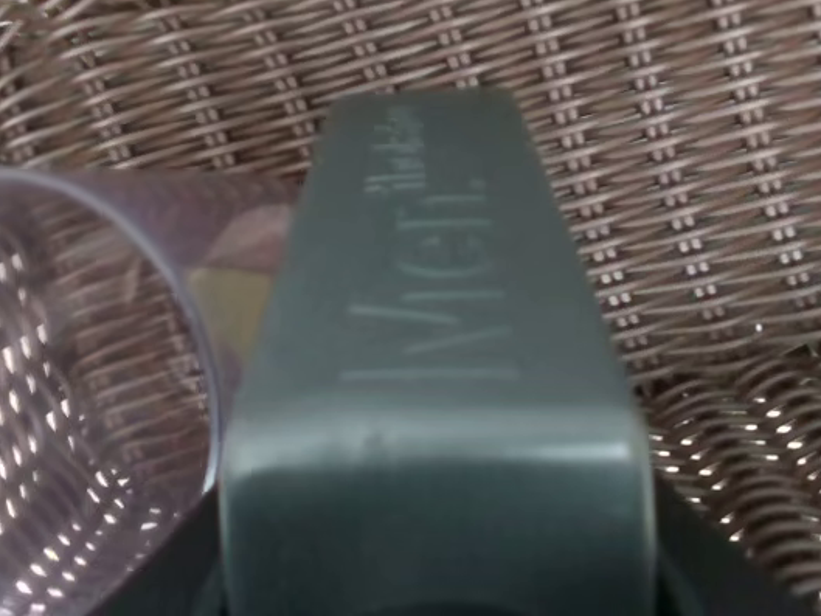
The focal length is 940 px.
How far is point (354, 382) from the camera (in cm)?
8.1
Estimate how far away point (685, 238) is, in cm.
23.0
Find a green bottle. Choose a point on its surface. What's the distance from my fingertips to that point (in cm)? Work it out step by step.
Where the fingertips would meet: pixel (434, 477), depth: about 12.4 cm
Green bottle: pixel (432, 384), depth: about 8.0 cm
Forward = object depth - fingertip depth = 8.0 - 12.4 = -4.4 cm
Right of the fingertips: about -0.1 cm
Down from the fingertips: about -1.9 cm
Straight-line distance = sqrt(forward^2 + right^2 + down^2) = sqrt((-4.4)^2 + (-0.1)^2 + (-1.9)^2) = 4.8 cm
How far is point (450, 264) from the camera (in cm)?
10.0
